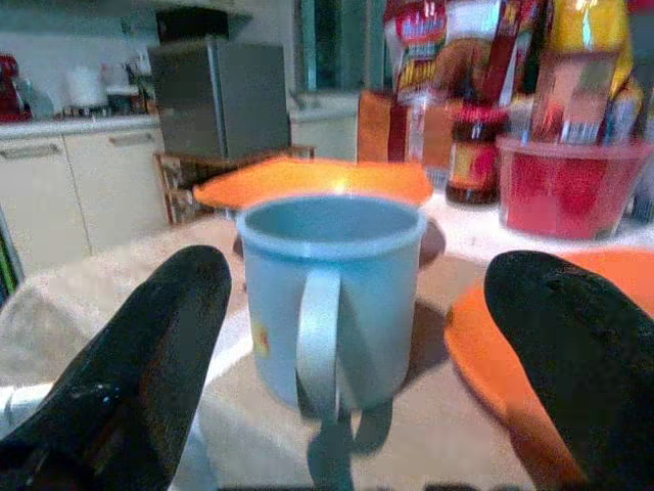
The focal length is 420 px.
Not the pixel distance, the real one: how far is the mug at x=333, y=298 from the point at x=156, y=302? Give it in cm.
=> 8
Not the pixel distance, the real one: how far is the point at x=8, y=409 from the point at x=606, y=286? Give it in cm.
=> 38
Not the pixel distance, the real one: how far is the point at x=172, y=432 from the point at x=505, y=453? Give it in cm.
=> 14
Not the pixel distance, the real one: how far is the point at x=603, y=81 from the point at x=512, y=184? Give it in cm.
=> 11
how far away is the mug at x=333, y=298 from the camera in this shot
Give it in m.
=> 0.14
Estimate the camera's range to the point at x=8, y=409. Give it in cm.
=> 30
